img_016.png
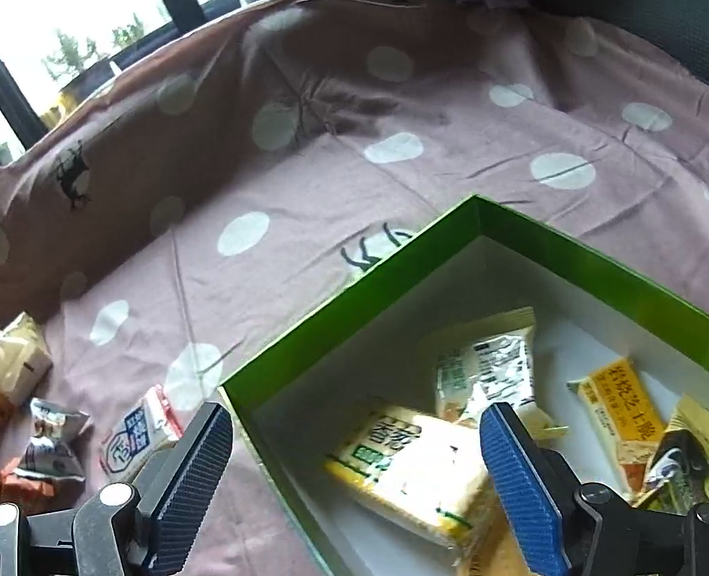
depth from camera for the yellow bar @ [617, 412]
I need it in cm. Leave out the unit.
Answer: 20.2
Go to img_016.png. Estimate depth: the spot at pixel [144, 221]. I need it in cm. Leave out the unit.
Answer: 60.2
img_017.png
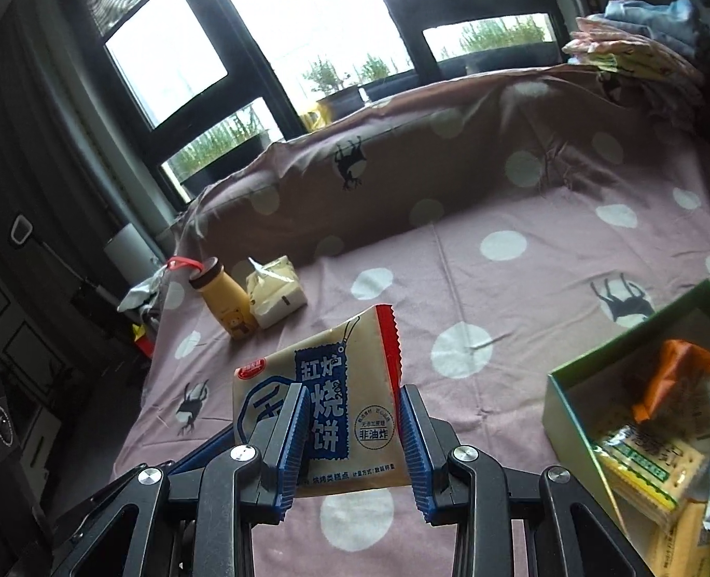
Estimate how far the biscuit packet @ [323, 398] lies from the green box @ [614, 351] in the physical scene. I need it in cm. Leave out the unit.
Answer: 21.7
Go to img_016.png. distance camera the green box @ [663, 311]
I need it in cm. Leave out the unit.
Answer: 18.2
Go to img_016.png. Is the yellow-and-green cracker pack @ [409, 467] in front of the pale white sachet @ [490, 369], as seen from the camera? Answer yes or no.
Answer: yes
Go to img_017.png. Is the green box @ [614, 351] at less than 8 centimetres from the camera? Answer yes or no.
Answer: no
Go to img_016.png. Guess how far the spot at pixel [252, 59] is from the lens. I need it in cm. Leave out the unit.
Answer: 56.8
